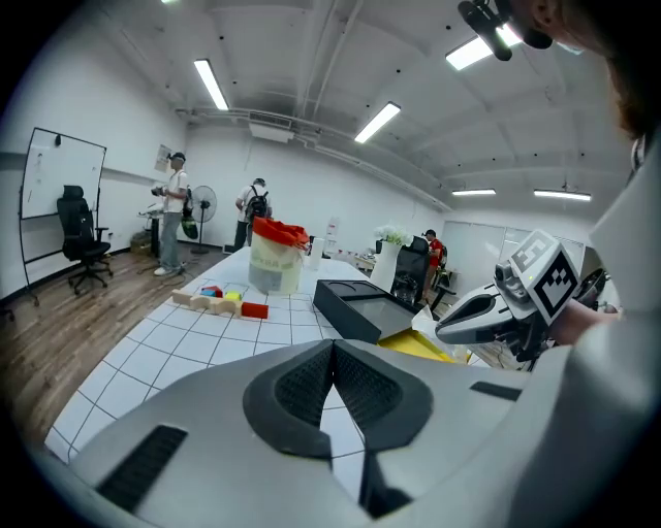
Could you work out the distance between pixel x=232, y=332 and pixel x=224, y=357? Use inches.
2.6
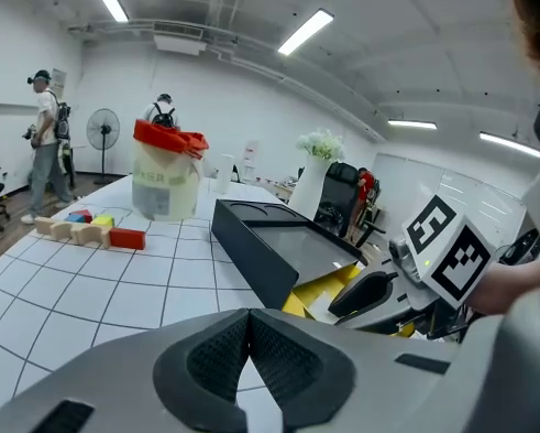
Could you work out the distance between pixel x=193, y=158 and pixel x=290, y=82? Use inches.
159.7
